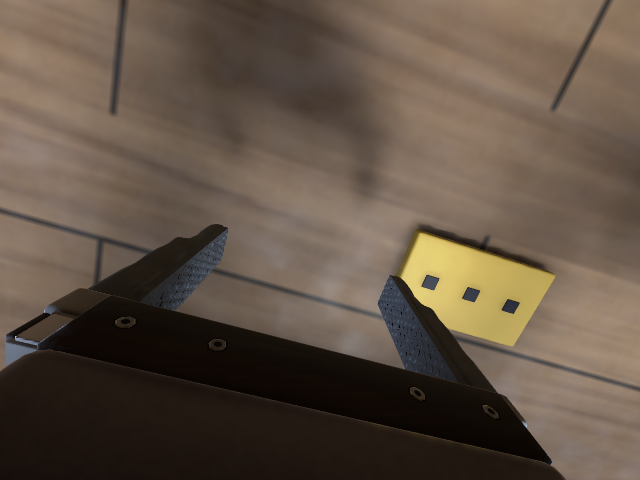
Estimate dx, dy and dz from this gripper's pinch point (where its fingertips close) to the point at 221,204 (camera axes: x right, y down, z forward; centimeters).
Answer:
(-8.6, -5.3, 7.9)

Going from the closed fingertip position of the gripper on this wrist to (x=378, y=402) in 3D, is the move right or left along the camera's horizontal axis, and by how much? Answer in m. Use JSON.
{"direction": "right", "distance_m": 0.022}

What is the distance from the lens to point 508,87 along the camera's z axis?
237 millimetres

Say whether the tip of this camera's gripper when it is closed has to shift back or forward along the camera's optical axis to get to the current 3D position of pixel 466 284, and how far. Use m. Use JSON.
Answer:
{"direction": "forward", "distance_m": 0.090}

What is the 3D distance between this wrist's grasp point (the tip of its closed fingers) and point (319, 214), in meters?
0.094

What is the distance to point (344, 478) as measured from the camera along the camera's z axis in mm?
44

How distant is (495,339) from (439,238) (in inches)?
5.31

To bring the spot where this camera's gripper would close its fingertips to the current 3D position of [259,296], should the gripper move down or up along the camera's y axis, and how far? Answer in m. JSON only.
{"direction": "down", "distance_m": 0.042}

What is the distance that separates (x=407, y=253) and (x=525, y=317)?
0.477 ft

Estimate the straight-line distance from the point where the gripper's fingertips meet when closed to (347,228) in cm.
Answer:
9.9

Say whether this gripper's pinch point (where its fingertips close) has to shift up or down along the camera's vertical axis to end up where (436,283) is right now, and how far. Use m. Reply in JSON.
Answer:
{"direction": "down", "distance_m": 0.024}

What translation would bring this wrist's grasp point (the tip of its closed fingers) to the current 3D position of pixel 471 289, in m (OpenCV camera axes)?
(0.160, 0.031, 0.088)

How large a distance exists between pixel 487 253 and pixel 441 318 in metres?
0.080

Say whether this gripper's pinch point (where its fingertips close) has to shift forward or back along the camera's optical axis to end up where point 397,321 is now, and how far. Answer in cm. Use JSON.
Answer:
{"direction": "back", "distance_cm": 3.0}

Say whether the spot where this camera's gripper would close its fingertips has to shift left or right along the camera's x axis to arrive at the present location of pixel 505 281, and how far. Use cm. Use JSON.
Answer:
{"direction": "right", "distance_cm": 19.5}

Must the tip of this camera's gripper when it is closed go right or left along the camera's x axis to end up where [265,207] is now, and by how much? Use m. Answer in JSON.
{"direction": "left", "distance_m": 0.044}

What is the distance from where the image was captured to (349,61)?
0.756ft

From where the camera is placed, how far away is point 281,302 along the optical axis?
0.294 meters

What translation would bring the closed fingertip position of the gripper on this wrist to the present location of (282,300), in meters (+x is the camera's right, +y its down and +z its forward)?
(-0.031, 0.046, 0.109)

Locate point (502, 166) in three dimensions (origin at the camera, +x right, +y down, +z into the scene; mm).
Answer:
(171, -69, 256)
